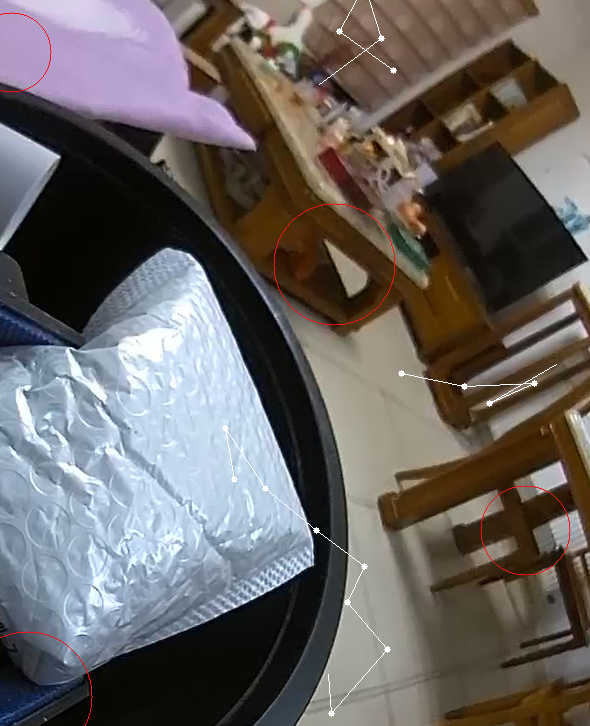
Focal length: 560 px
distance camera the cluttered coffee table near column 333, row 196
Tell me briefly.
I'd estimate 181 cm.
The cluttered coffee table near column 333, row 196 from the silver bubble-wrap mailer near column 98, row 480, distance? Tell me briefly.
Best guess: 181 cm.
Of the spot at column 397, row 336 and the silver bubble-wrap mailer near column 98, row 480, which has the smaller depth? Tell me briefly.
It looks like the silver bubble-wrap mailer near column 98, row 480 is nearer.
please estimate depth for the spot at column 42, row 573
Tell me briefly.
Somewhere near 9 cm.
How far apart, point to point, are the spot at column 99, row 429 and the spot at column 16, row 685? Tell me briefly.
Approximately 5 cm.
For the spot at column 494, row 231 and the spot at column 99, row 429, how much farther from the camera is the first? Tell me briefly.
335 cm, approximately.
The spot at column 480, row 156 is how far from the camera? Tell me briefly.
370 cm, roughly.
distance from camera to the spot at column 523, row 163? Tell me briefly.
It's 385 cm away.
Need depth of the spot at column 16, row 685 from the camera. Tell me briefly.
The camera is 8 cm from the spot at column 16, row 685.
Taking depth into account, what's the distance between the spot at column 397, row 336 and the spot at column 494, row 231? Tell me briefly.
Roughly 108 cm in a straight line.
